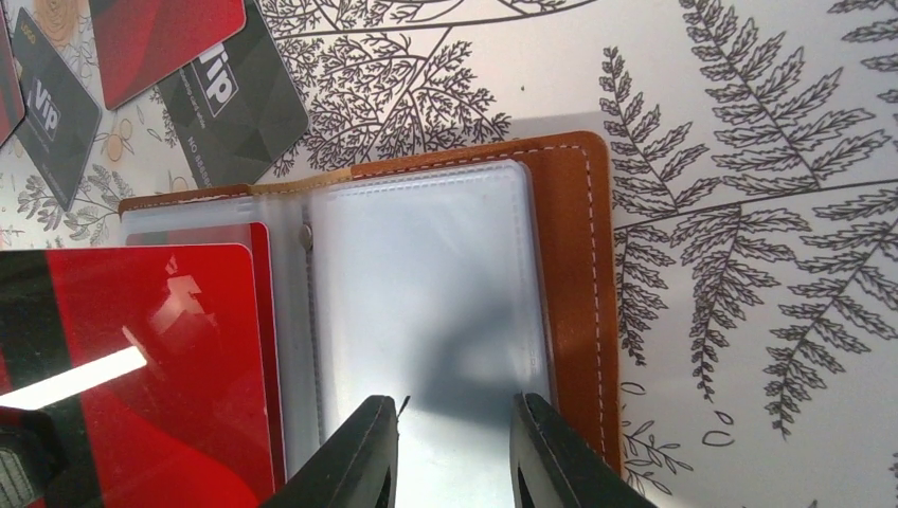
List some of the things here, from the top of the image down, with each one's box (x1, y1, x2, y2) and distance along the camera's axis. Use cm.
1. red card: [89, 0, 246, 110]; 16.4 cm
2. dark gray VIP card: [158, 1, 308, 187]; 14.1 cm
3. dark gray VIP card: [12, 8, 101, 211]; 19.8 cm
4. brown leather card holder: [120, 131, 622, 473]; 8.9 cm
5. red card: [126, 222, 286, 487]; 12.1 cm
6. red card: [0, 244, 275, 507]; 10.7 cm

